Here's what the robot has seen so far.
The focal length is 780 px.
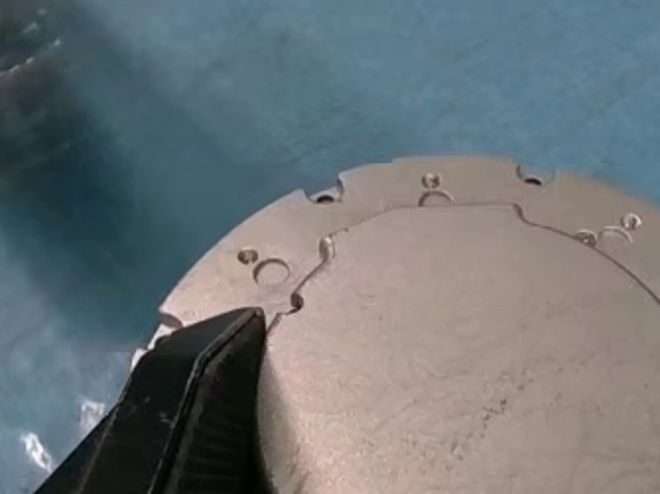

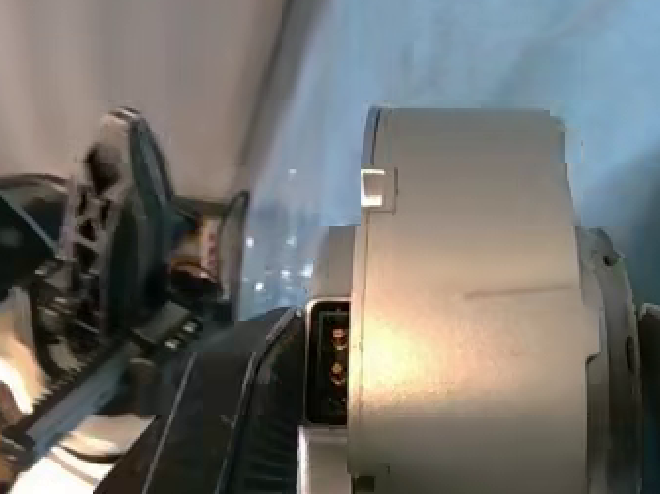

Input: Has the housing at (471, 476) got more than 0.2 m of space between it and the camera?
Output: No.
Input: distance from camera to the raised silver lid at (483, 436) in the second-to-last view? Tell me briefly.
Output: It's roughly 0.087 m from the lens.
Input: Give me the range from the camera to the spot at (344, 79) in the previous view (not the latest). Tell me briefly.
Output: 0.198 m, roughly.
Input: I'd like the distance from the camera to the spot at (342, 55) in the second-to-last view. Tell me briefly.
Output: Maybe 0.204 m.
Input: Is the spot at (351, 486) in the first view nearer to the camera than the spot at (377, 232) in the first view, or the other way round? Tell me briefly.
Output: The spot at (351, 486) in the first view is closest.
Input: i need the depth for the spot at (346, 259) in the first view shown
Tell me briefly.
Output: 0.105 m, roughly.
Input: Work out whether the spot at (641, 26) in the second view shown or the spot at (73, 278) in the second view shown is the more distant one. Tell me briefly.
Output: The spot at (73, 278) in the second view shown is farther.
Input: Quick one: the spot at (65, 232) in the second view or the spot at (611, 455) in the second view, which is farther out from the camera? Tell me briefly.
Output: the spot at (65, 232) in the second view
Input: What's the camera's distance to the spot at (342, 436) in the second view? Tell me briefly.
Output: Roughly 0.095 m from the viewpoint.
